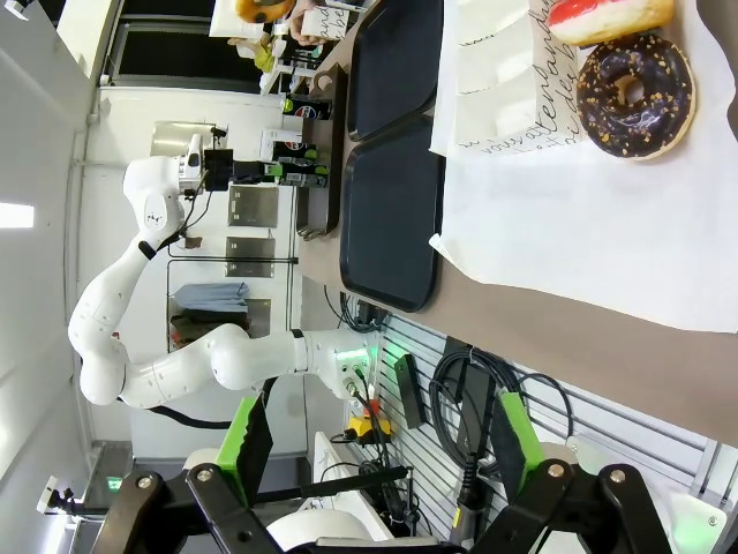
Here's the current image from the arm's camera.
farther item, point [307, 292] vs point [599, 44]:
Point [307, 292].
point [683, 436] camera range:
0.3 m.
depth to point [159, 22]:
3.2 m.
dist point [599, 44] to point [317, 263]:
0.8 m.
closest to lens, point [74, 34] or point [317, 263]:
Point [317, 263].
